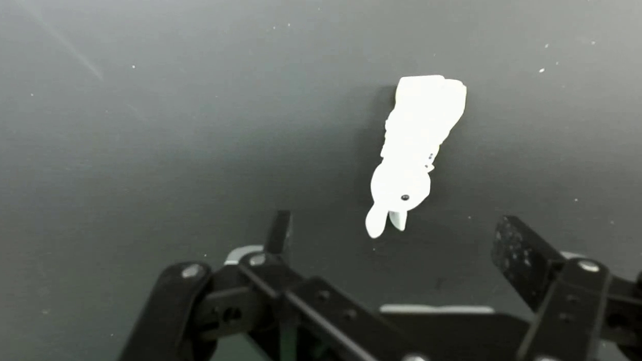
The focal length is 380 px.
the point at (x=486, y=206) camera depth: 245 mm
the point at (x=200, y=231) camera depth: 267 mm
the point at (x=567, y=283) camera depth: 99 mm
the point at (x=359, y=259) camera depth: 265 mm
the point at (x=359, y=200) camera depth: 251 mm
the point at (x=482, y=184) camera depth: 240 mm
